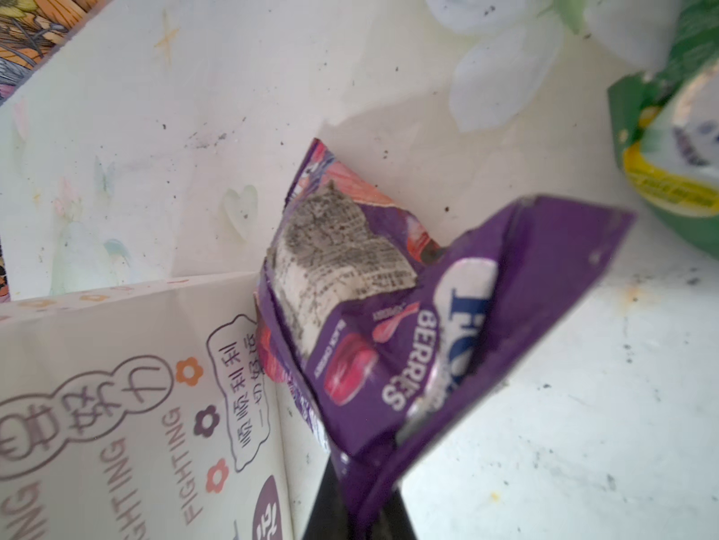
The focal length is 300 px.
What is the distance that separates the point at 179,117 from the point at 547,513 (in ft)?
1.031

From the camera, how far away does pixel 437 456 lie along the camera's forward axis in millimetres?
150

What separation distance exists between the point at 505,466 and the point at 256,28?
0.256m

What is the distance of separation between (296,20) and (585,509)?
257 mm

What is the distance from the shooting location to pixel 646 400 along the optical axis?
4.26 inches

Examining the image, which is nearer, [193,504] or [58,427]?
[58,427]

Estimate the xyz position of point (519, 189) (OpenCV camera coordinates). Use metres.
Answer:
(0.065, -0.030, 0.124)

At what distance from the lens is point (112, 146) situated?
0.283m

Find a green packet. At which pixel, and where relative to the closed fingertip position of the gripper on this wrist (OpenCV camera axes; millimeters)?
[706,164], offset (81, -78, -20)

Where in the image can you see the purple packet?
(402, 355)

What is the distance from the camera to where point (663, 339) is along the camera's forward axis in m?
0.105

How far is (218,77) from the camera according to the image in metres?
0.205

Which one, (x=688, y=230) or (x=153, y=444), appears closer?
(x=688, y=230)

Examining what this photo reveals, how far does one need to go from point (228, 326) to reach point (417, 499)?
13.7 centimetres

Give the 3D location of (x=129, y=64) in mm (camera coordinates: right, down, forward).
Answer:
(-190, -158, 257)

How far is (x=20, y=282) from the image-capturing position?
0.465m

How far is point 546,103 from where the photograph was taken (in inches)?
4.63

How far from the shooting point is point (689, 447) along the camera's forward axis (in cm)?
10.3

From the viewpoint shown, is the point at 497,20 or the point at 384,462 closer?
the point at 384,462
